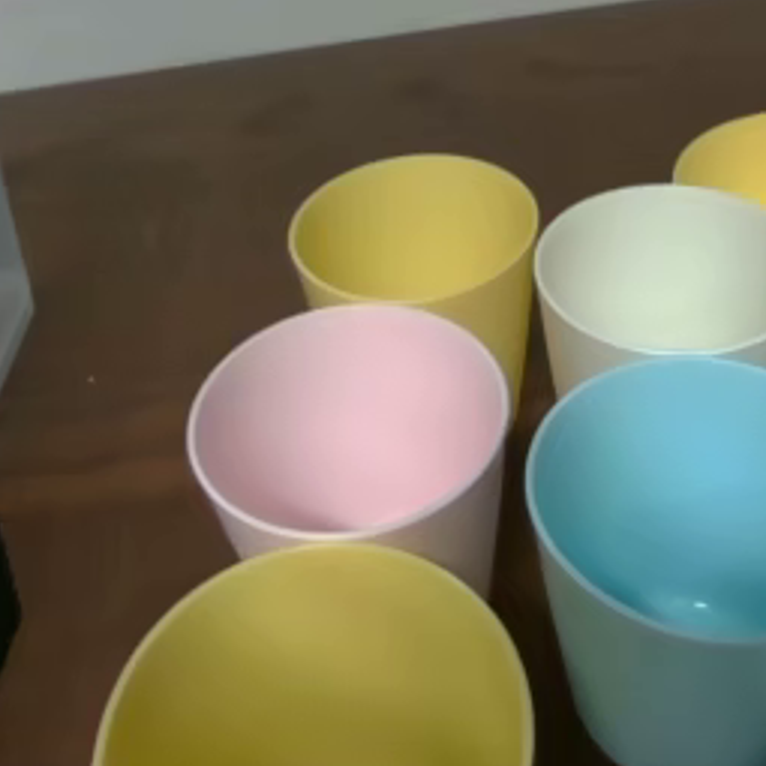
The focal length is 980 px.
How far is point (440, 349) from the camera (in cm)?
25.6
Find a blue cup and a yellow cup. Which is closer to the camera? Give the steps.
Blue cup: pixel (707, 488), depth ≈ 25.2 cm
Yellow cup: pixel (328, 671), depth ≈ 21.1 cm
Depths: 21.1 < 25.2
Closer to the camera: yellow cup
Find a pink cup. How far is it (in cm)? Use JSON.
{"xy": [355, 407], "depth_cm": 27.5}
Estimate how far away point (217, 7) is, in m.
0.587
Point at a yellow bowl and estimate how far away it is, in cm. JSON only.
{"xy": [416, 232], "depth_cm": 33.4}
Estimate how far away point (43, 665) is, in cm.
27.5
